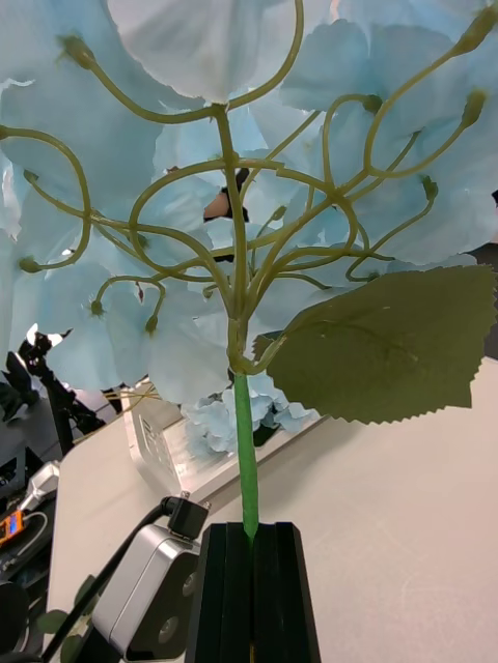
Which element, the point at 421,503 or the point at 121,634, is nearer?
the point at 121,634

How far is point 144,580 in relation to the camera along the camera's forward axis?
0.522 ft

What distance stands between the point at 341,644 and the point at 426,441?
0.259 metres

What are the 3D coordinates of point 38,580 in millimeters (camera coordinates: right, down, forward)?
(-869, 1054, 1712)

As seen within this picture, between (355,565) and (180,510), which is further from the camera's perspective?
(355,565)

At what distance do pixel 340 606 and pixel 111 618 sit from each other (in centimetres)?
33.9

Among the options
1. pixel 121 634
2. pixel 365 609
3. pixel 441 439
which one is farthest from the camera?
pixel 441 439

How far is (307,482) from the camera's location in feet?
1.846

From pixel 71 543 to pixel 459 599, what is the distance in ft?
1.903

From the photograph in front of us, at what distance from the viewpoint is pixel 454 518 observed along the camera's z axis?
0.433 metres

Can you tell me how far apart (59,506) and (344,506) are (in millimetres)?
562

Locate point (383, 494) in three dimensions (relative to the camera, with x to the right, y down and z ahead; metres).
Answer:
(0.170, 0.198, 0.495)

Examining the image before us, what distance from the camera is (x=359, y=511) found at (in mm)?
490

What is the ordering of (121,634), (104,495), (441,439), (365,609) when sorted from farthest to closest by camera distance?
(104,495) → (441,439) → (365,609) → (121,634)

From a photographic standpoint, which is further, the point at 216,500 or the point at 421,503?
the point at 216,500

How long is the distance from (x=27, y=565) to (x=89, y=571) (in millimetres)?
1421

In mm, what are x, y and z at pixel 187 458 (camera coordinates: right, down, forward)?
(-98, 219, 711)

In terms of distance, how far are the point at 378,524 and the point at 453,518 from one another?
81 mm

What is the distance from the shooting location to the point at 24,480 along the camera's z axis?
2.149 meters

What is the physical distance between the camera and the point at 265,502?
56.6cm

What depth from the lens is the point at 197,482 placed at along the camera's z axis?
64.7 centimetres

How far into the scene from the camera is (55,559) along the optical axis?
652mm

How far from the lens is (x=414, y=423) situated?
564mm
